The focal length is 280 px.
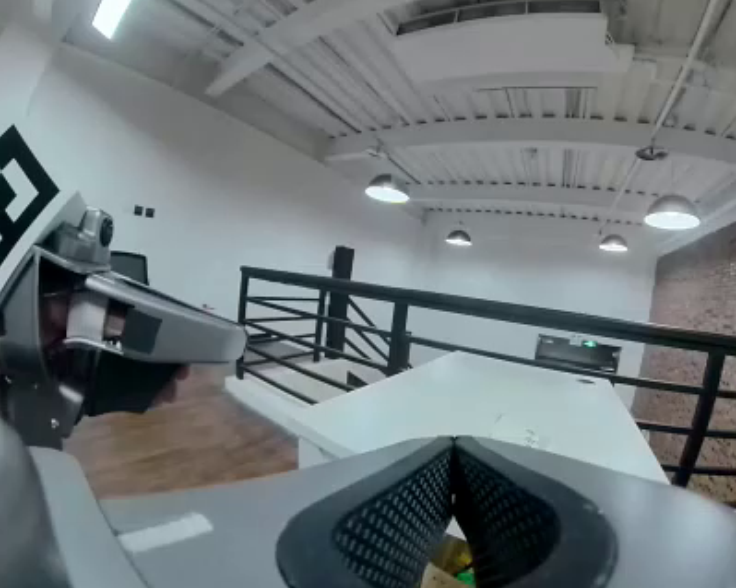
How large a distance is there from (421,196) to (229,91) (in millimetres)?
3651

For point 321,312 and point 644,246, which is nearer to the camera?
point 321,312

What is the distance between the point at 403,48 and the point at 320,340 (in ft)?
8.718

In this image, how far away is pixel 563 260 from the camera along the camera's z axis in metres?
4.867

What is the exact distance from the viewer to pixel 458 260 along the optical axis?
249.09 inches

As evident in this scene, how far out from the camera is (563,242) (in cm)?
487.7

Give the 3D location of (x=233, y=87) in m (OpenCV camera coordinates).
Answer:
(-1.741, -2.400, 2.938)

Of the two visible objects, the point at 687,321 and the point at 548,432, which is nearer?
the point at 548,432

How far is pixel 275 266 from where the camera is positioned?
398.5 cm

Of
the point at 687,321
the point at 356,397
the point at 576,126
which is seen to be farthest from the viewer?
the point at 687,321

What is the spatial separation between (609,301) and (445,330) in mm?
3649

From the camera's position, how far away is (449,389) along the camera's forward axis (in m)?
0.634

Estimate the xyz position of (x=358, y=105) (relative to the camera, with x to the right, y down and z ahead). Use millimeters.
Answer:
(-221, -2286, 3138)

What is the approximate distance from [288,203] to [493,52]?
125.72 inches

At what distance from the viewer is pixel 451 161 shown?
13.206 feet

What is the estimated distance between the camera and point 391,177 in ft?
9.848

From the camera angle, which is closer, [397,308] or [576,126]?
[397,308]

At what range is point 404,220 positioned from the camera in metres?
6.158

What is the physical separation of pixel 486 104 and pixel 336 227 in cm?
296.1

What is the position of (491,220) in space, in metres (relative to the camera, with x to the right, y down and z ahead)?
(2.774, -1.751, 5.871)

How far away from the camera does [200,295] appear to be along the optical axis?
3240mm

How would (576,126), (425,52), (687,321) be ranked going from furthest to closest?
(687,321), (576,126), (425,52)

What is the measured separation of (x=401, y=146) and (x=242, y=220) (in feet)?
7.142
